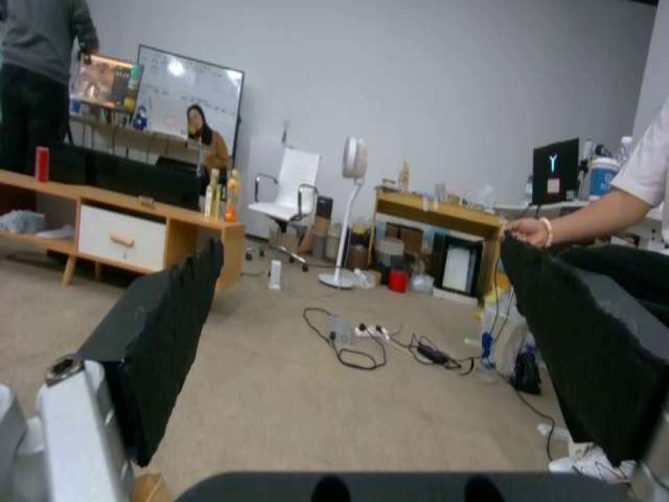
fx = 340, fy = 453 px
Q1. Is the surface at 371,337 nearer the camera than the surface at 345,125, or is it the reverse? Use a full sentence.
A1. Out of the surface at 371,337 and the surface at 345,125, closest to the camera is the surface at 371,337.

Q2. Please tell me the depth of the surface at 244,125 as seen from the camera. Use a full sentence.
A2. The estimated depth of the surface at 244,125 from the camera is 4.58 metres.

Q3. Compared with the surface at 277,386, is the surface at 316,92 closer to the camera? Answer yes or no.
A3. no

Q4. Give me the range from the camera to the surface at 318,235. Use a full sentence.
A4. From where the picture was taken, the surface at 318,235 is about 4.08 metres away.

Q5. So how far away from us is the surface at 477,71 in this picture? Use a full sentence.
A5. Measured from the camera, the surface at 477,71 is 4.42 metres away.

